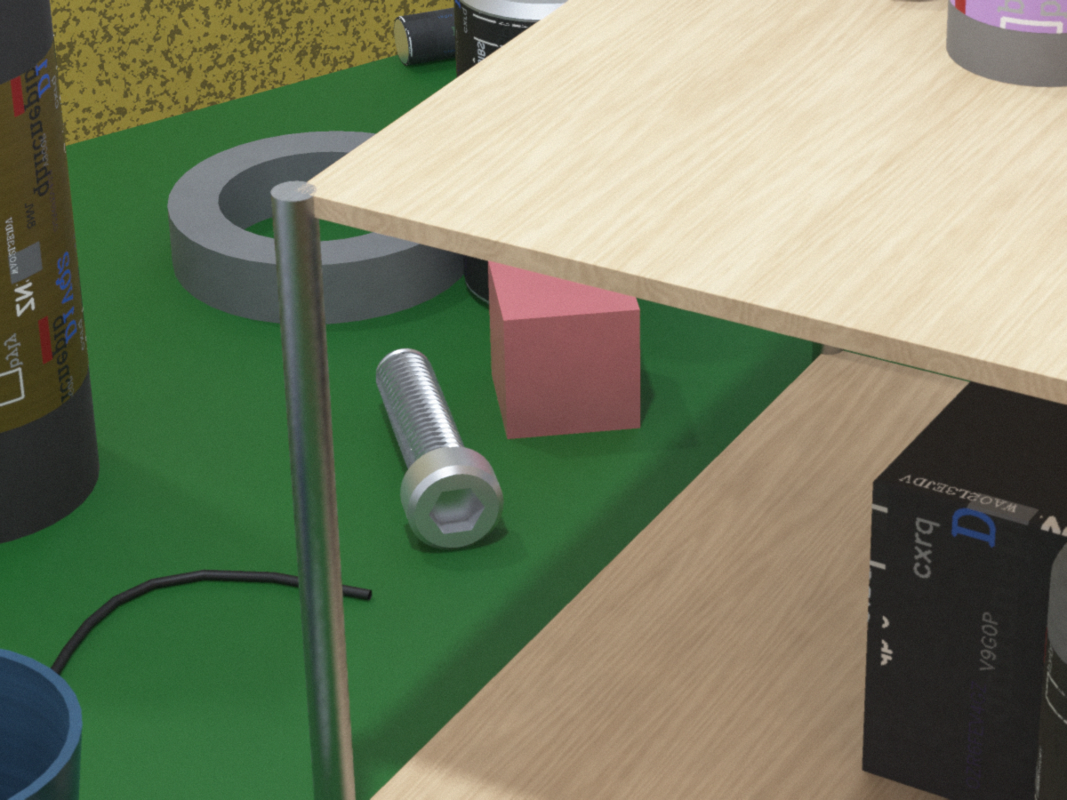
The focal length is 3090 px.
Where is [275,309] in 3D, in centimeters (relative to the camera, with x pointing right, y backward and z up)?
(-9.3, -111.2, 3.2)

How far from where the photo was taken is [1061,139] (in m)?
0.766

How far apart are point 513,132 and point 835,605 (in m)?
0.229

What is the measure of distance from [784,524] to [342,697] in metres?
0.209

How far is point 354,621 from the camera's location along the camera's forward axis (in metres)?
0.946

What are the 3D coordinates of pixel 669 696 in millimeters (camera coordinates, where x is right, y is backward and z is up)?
(40, -899, -86)

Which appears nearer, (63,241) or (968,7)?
(968,7)

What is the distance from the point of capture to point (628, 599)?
0.943 meters

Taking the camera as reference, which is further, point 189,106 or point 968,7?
point 189,106

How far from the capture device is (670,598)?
0.943m

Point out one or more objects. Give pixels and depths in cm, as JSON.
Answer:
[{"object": "bolt", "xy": [436, 458], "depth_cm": 97.1}]

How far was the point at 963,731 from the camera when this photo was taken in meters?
0.839

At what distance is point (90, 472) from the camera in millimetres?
1013

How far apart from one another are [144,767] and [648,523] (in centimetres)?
19.5

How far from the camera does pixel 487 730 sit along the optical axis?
88.6 cm

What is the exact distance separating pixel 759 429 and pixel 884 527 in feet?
0.690

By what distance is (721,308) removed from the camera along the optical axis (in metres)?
0.699

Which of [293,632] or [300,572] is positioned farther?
[293,632]
